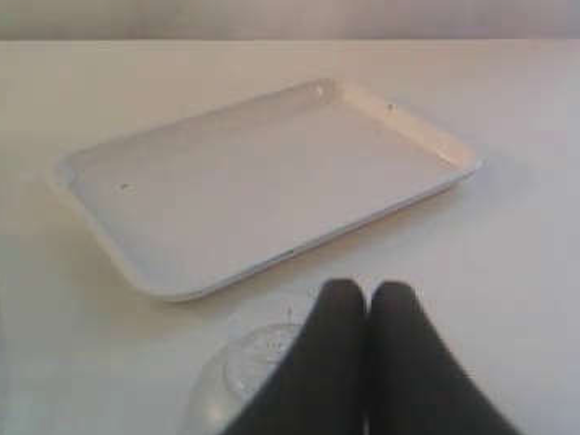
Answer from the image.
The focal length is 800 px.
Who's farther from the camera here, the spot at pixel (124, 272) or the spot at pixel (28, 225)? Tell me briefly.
The spot at pixel (28, 225), by depth.
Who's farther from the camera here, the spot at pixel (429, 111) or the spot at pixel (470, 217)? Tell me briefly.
The spot at pixel (429, 111), by depth.
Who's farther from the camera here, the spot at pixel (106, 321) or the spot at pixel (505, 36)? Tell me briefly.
The spot at pixel (505, 36), by depth.
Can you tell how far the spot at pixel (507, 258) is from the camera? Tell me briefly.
Its depth is about 44.0 cm.
